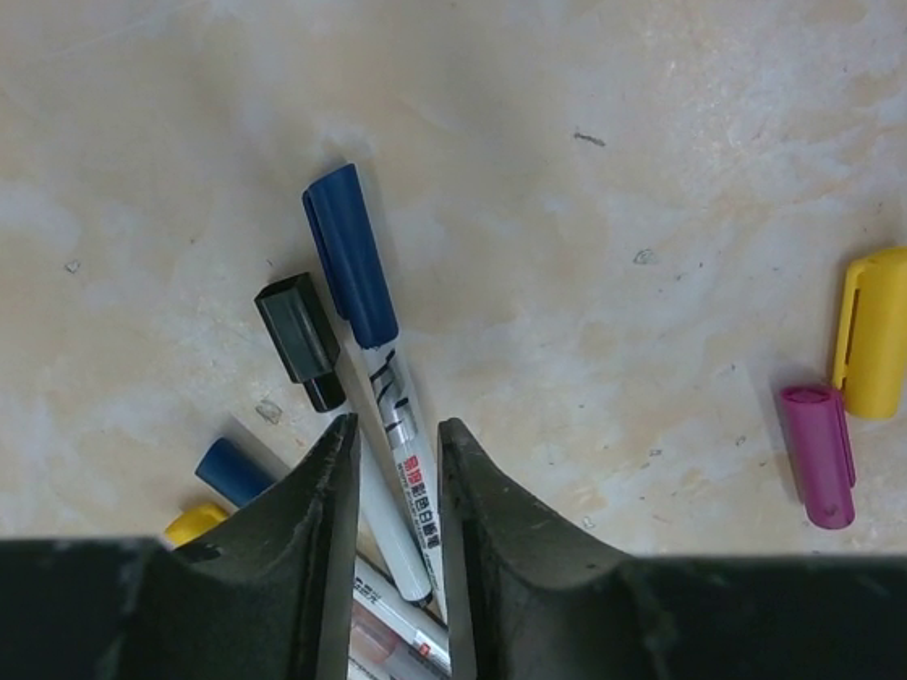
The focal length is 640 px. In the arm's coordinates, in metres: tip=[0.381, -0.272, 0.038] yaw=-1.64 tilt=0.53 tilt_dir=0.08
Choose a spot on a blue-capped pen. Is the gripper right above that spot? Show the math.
Blue-capped pen: pixel (340, 224)
Going straight down, the gripper lands at: (405, 413)
Gap right in the picture ~ -0.013 m
Gap up in the picture ~ 0.048 m
Picture right, in the arm's axes = (cos(yaw), sin(yaw)) = (cos(-1.64), sin(-1.64)) = (-0.069, -0.998)
Picture up, in the arm's axes = (-sin(yaw), cos(yaw)) = (0.998, -0.069)
Move = gap right * picture right + gap up * picture up = -0.013 * (-0.069, -0.998) + 0.048 * (0.998, -0.069) = (0.049, 0.010) m
Target = tip + move = (0.381, -0.272) + (0.049, 0.010) = (0.430, -0.262) m
Distance to move = sqrt(0.049**2 + 0.010**2) = 0.050 m
Lined up (within 0.02 m)? 0.050 >= 0.02, so no
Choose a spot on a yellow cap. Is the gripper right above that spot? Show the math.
Yellow cap: pixel (872, 324)
Going straight down, the gripper lands at: (405, 413)
Gap right in the picture ~ 0.108 m
Gap up in the picture ~ 0.026 m
Picture right, in the arm's axes = (cos(yaw), sin(yaw)) = (cos(-1.64), sin(-1.64)) = (-0.069, -0.998)
Picture up, in the arm's axes = (-sin(yaw), cos(yaw)) = (0.998, -0.069)
Move = gap right * picture right + gap up * picture up = 0.108 * (-0.069, -0.998) + 0.026 * (0.998, -0.069) = (0.018, -0.110) m
Target = tip + move = (0.381, -0.272) + (0.018, -0.110) = (0.399, -0.382) m
Distance to move = sqrt(0.018**2 + (-0.110)**2) = 0.111 m
Lined up (within 0.02 m)? 0.111 >= 0.02, so no
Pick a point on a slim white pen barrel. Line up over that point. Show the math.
Slim white pen barrel: pixel (386, 365)
Going straight down, the gripper lands at: (405, 413)
Gap right in the picture ~ -0.004 m
Gap up in the picture ~ 0.014 m
Picture right, in the arm's axes = (cos(yaw), sin(yaw)) = (cos(-1.64), sin(-1.64)) = (-0.069, -0.998)
Picture up, in the arm's axes = (-sin(yaw), cos(yaw)) = (0.998, -0.069)
Move = gap right * picture right + gap up * picture up = -0.004 * (-0.069, -0.998) + 0.014 * (0.998, -0.069) = (0.014, 0.003) m
Target = tip + move = (0.381, -0.272) + (0.014, 0.003) = (0.395, -0.269) m
Distance to move = sqrt(0.014**2 + 0.003**2) = 0.014 m
Lined up before the move (within 0.02 m)? 0.014 < 0.02, so yes
